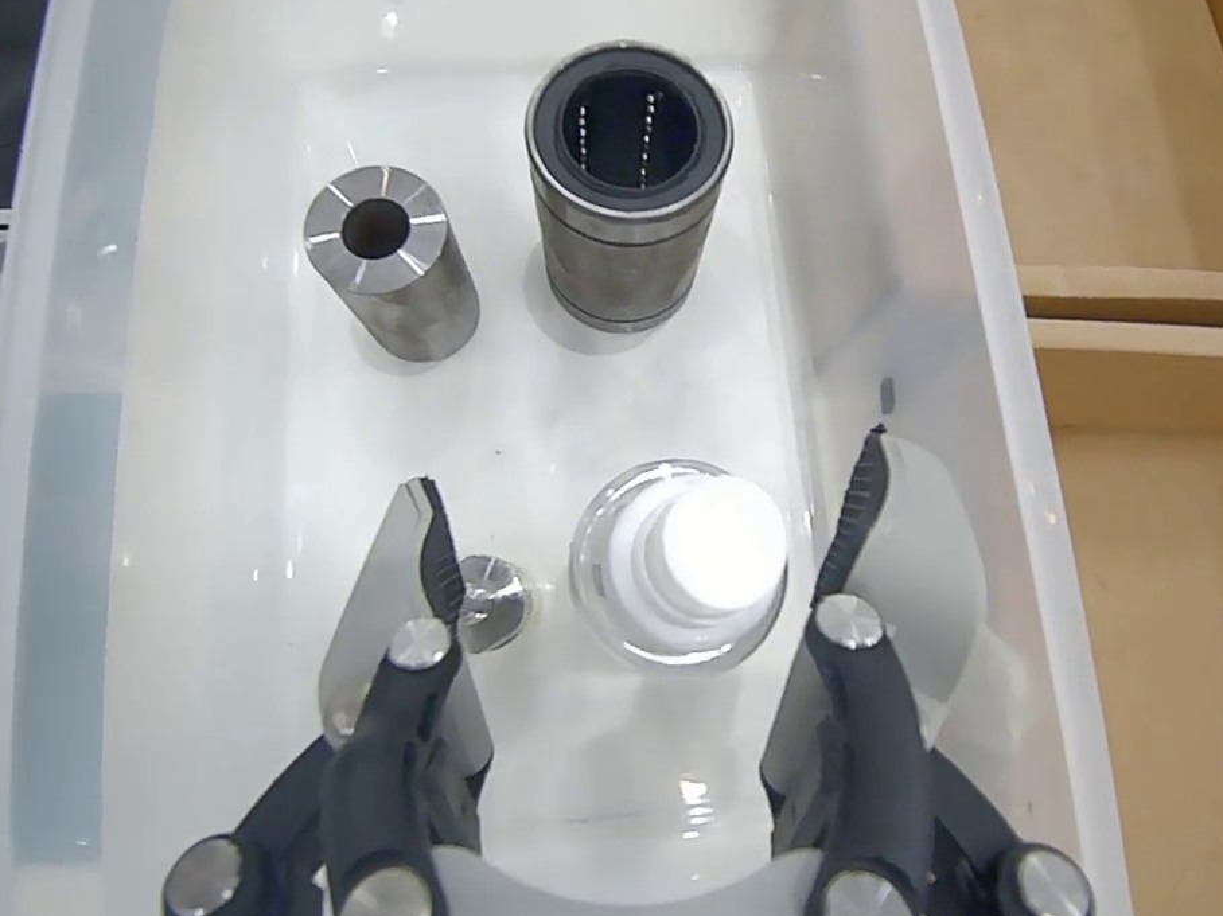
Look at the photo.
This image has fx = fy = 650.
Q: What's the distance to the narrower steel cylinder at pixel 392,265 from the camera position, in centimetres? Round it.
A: The depth is 17 cm.
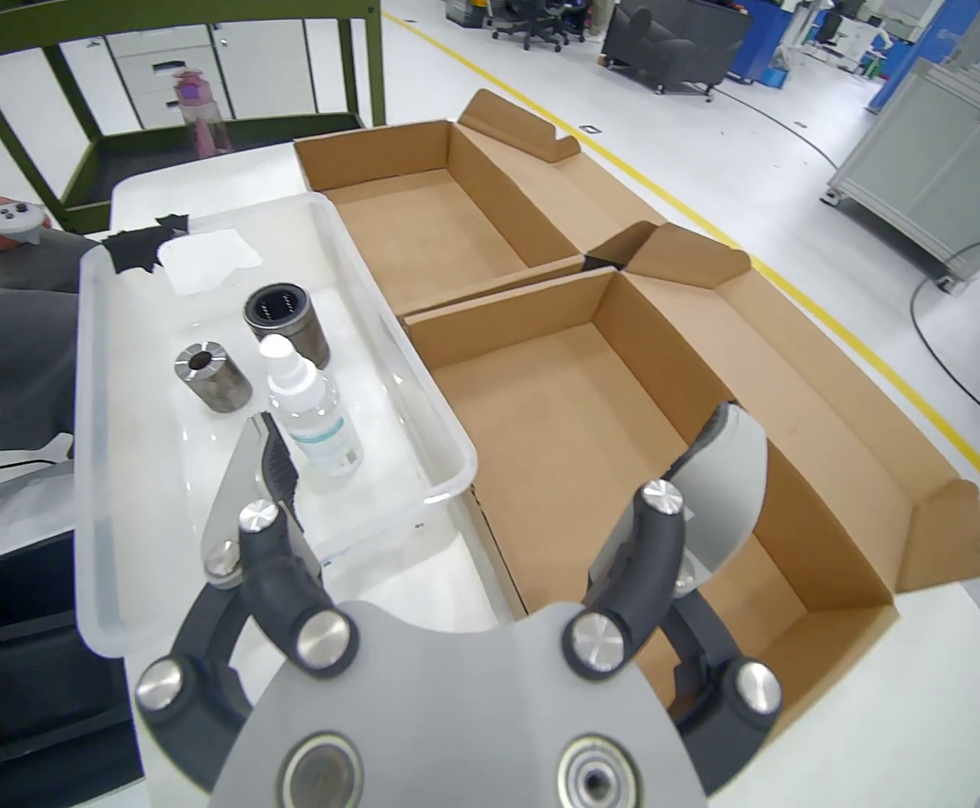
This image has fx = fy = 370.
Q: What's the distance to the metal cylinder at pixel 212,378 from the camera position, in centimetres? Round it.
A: The depth is 28 cm.
